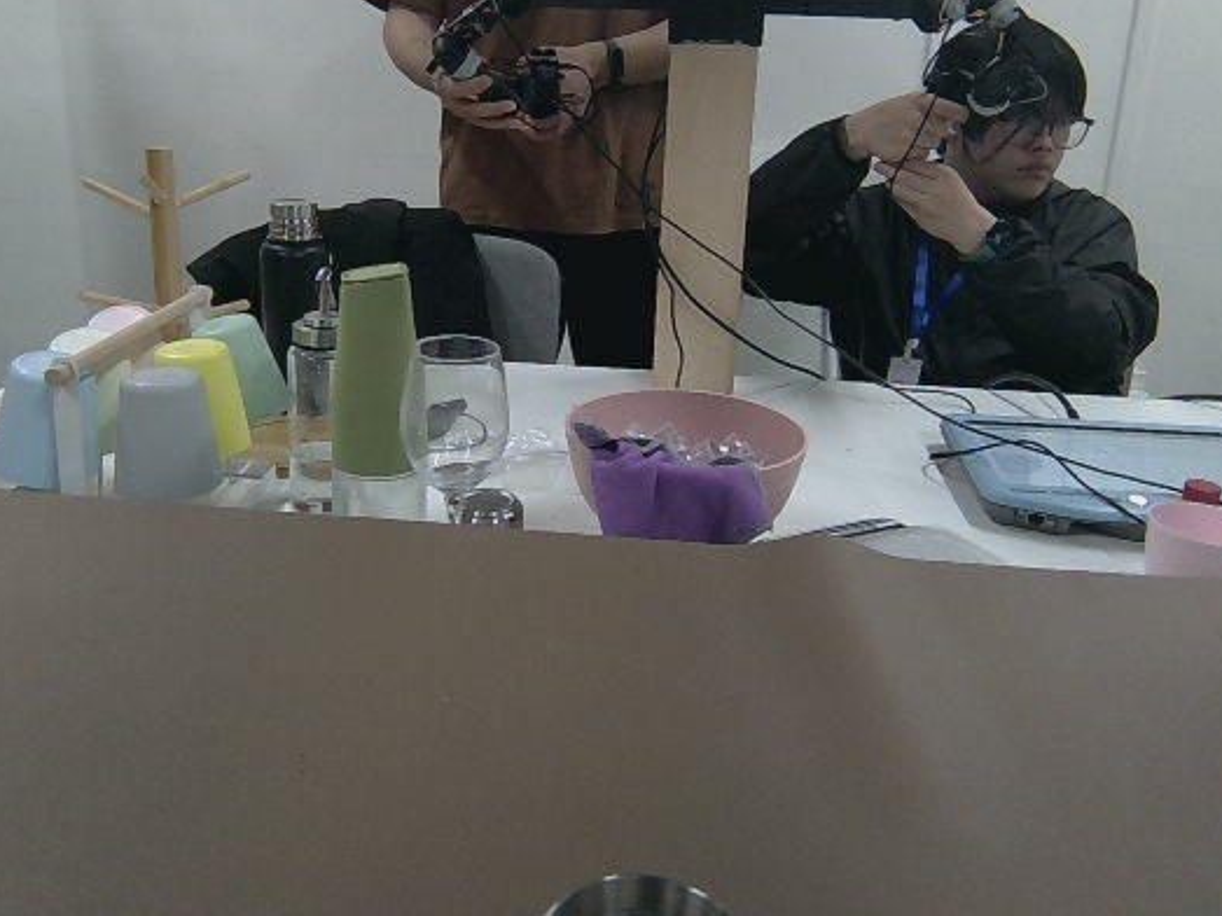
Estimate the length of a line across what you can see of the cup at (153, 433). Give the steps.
Physical span ≈ 6.4 cm
Endpoints: (117, 433), (213, 433)
Span in the image = 213 - 117 = 96 px
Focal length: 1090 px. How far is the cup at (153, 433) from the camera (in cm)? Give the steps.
Distance from the camera = focal length · physical span / span in the image = 1090 · 6.4 / 96 = 72.7 cm
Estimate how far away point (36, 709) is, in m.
0.490
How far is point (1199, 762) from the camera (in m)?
0.479
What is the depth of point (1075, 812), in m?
0.447
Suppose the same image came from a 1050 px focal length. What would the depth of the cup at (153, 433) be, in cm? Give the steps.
Distance from the camera = focal length · physical span / span in the image = 1050 · 6.4 / 96 = 70.0 cm
